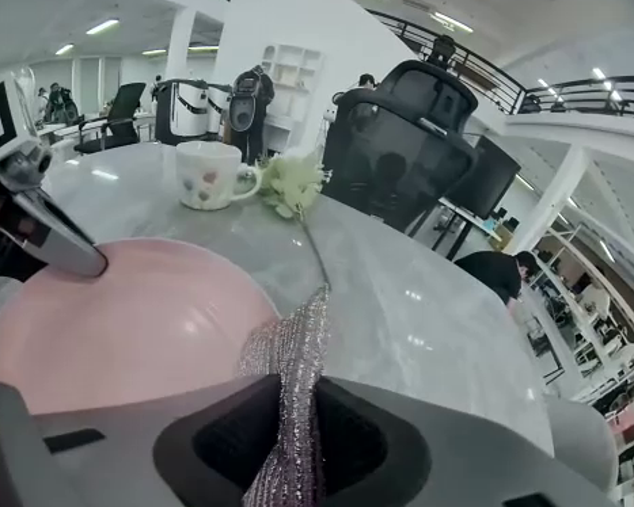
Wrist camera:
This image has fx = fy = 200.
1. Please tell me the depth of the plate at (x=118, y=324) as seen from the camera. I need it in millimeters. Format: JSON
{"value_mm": 120}
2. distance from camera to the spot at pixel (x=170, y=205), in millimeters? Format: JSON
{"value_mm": 281}
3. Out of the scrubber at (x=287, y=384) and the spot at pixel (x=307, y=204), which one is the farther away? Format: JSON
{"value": "spot at pixel (x=307, y=204)"}
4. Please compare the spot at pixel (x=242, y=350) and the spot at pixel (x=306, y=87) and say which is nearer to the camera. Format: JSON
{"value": "spot at pixel (x=242, y=350)"}
